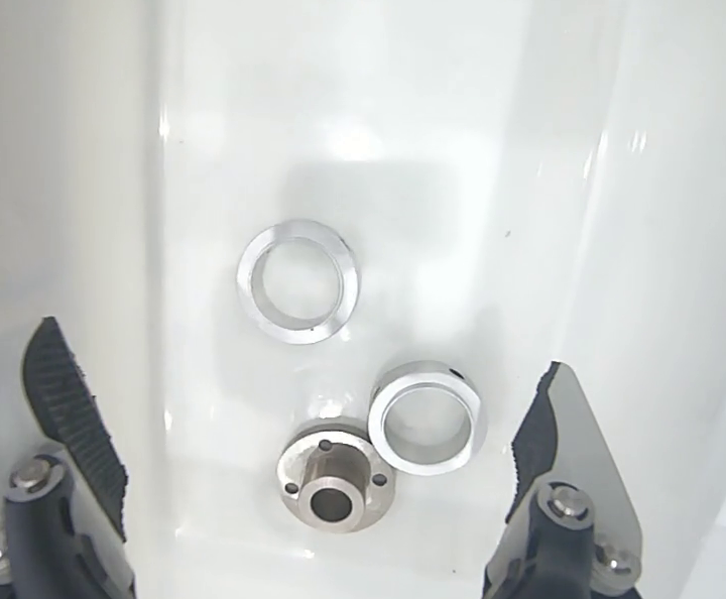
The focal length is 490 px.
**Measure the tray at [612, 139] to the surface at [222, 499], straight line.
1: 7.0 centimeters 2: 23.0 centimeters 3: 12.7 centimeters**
2

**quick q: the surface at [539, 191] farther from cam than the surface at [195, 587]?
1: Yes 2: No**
2

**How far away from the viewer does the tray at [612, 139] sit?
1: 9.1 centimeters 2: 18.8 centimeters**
2

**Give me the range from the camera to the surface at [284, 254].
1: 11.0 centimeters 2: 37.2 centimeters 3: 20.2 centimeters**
3

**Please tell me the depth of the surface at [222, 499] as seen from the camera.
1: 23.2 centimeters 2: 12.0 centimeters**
1

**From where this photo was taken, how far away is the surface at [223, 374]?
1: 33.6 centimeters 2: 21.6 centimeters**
2

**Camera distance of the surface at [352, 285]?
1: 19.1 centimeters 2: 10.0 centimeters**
1

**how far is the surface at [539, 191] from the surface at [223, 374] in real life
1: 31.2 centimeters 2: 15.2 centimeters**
2

